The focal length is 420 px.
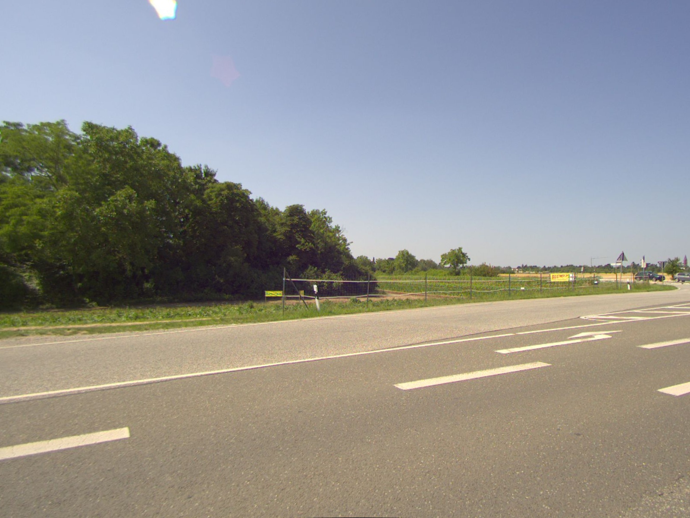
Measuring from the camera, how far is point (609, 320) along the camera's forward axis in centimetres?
1121

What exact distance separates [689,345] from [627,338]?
1001 mm

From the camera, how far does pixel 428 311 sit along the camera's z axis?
14527 mm

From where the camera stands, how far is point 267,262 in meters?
52.8

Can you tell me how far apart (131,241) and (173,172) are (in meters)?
7.11

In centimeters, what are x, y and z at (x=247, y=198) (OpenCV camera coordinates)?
(-1051, -627, 4625)

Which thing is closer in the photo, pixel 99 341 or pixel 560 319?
pixel 99 341

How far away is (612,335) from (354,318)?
247 inches

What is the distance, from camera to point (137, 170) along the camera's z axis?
40.6 metres

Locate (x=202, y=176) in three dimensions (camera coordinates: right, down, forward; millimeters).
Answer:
(-18120, -10071, 54766)

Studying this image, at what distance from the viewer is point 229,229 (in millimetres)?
44390

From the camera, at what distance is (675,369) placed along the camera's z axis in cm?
606

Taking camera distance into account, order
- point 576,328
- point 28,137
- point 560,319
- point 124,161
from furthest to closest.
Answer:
point 124,161
point 28,137
point 560,319
point 576,328

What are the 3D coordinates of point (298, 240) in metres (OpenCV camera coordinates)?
(-5.49, -2.15, 50.85)

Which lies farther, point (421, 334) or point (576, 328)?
point (576, 328)

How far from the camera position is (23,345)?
8.11m

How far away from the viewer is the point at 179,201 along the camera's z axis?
45.1 m

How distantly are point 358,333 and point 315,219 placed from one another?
40.4m

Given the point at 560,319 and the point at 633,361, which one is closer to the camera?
the point at 633,361

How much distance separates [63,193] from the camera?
3141 cm

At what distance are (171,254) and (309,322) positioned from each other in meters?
37.0

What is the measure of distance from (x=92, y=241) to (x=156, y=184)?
6.79 meters

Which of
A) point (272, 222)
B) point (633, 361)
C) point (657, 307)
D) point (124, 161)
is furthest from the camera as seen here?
point (272, 222)
